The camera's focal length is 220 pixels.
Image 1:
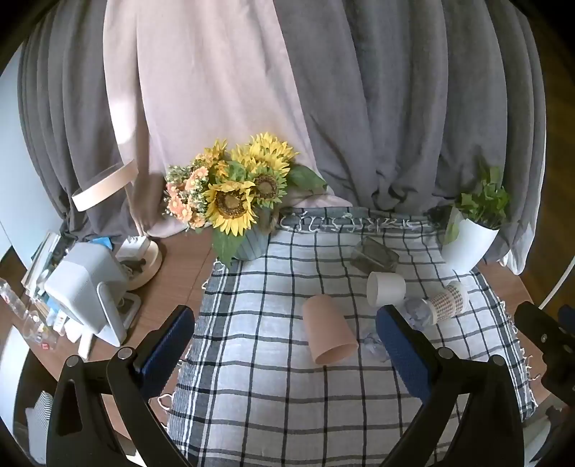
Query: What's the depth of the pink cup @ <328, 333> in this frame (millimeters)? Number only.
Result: 311
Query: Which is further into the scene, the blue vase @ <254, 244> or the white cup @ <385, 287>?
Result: blue vase
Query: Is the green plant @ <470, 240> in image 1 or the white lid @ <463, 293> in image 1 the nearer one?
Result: white lid
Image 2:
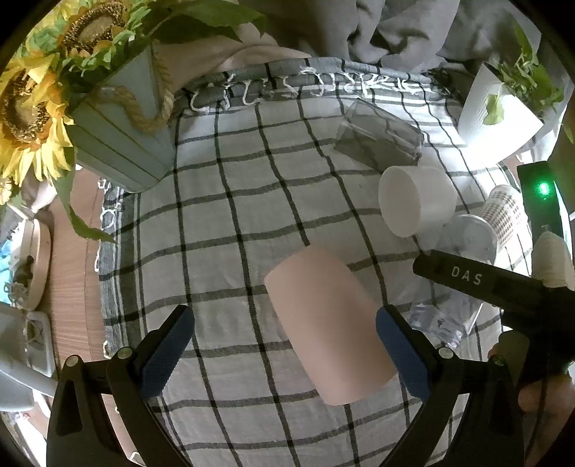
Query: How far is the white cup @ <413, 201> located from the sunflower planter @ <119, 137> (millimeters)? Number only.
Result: 281
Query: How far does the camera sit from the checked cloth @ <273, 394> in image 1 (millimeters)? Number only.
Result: 296
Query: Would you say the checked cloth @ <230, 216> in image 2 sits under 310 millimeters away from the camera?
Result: yes
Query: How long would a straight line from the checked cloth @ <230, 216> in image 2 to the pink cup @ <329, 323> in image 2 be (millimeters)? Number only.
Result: 153
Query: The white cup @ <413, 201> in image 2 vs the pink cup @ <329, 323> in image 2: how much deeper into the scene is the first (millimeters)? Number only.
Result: 36
